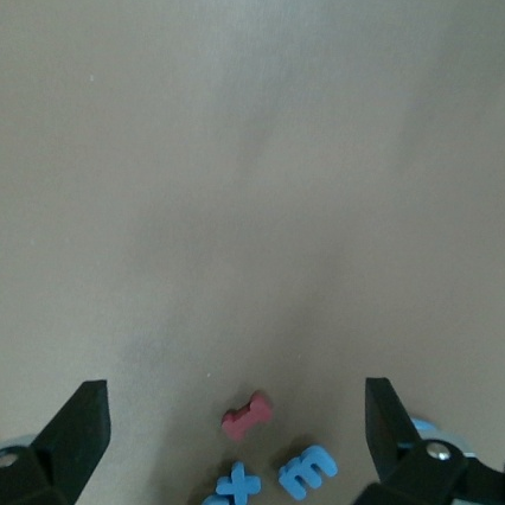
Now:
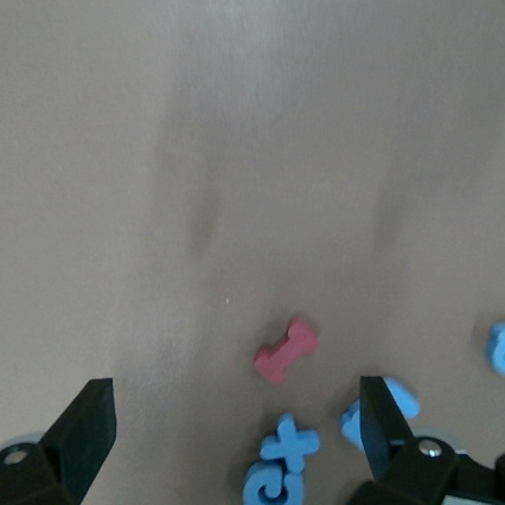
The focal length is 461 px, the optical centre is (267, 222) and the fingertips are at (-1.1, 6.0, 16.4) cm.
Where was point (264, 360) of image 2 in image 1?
[230, 423]
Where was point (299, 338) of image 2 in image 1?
[257, 410]
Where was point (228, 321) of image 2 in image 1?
[206, 390]
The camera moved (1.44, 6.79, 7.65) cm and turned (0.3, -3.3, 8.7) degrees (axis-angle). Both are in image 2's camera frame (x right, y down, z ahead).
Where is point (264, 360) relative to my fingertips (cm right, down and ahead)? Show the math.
Match in image 1: (230, 423)
Lens distortion: small
With the camera's turn undone = (230, 423) rotated by (-0.3, 3.3, -8.7) degrees = (287, 427)
Disparity in y = 427 - 360 = 67 px
Pixels from centre = 427 - 222 = 205 px
Depth = (focal length · move down - pixels from centre · move ahead) / disparity = (461 · 6.79 - 205 · 7.65) / 67 = (3130.19 - 1568.25) / 67 = 1561.94 / 67 = 23.3 cm
Right of the camera = (x - centre x) · depth / focal length = (264 - 267) · 23.3 / 461 = -0.2 cm
Down from the camera = (y - centre y) · depth / focal length = (360 - 222) · 23.3 / 461 = 7.0 cm
From the fingertips = (right, down, depth) - fingertips = (-0.2, 7.0, 23.3) - (-1.1, 6.0, 16.4) = (0.9, 1.0, 6.9) cm
Is that point where the fingertips would close? no
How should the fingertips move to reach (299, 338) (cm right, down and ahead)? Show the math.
Match in image 1: (257, 410)
Lens distortion: small
With the camera's turn undone = (257, 410) rotated by (-0.3, 3.3, -8.7) degrees = (312, 411)
Disparity in y = 411 - 338 = 73 px
Pixels from centre = 411 - 222 = 189 px
Depth = (focal length · move down - pixels from centre · move ahead) / disparity = (461 · 6.79 - 189 · 7.65) / 73 = (3130.19 - 1445.85) / 73 = 1684.34 / 73 = 23.1 cm
Right of the camera = (x - centre x) · depth / focal length = (299 - 267) · 23.1 / 461 = 1.6 cm
Down from the camera = (y - centre y) · depth / focal length = (338 - 222) · 23.1 / 461 = 5.8 cm
From the fingertips = (right, down, depth) - fingertips = (1.6, 5.8, 23.1) - (-1.1, 6.0, 16.4) = (2.7, -0.2, 6.7) cm
Is that point where the fingertips would close? no
